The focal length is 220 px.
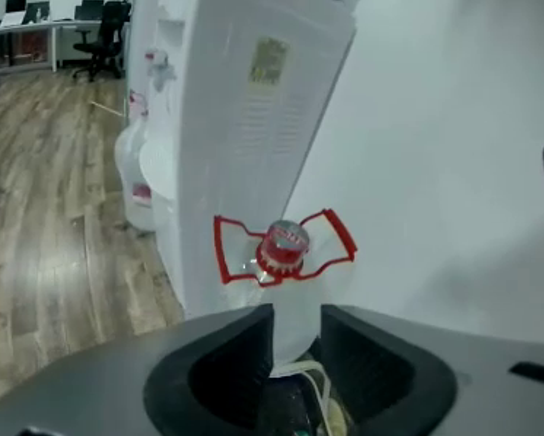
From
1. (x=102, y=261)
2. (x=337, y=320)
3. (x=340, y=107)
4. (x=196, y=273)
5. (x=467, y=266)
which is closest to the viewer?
(x=337, y=320)

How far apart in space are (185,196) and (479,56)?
0.498 m

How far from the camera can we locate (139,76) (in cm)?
68.6

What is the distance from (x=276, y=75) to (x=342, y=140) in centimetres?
18.0

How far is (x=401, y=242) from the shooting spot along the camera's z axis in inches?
13.98

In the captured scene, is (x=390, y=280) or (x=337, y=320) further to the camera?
(x=390, y=280)

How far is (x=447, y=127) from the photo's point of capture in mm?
247

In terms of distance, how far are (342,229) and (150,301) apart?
639 millimetres

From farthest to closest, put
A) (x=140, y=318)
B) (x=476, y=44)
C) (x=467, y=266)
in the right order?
(x=140, y=318)
(x=467, y=266)
(x=476, y=44)

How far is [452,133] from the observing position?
24.3 cm

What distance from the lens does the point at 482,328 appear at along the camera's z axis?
26.0 centimetres

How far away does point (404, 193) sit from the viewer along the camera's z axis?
0.329 m

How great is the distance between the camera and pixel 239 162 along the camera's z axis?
15.16 inches

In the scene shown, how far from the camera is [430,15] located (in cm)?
20.0

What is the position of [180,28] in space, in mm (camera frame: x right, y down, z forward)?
(-124, -238, 217)

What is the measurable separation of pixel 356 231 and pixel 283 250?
209 millimetres

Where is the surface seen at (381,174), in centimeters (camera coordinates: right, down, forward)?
(19.1, -7.5, 35.4)

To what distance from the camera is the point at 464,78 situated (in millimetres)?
204

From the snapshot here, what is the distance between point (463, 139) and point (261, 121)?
314 millimetres

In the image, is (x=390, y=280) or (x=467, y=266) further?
(x=390, y=280)

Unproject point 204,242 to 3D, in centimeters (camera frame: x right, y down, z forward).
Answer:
(-14.5, 5.5, 47.5)

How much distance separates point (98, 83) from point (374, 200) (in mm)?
3292

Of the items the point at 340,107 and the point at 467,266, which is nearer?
the point at 467,266
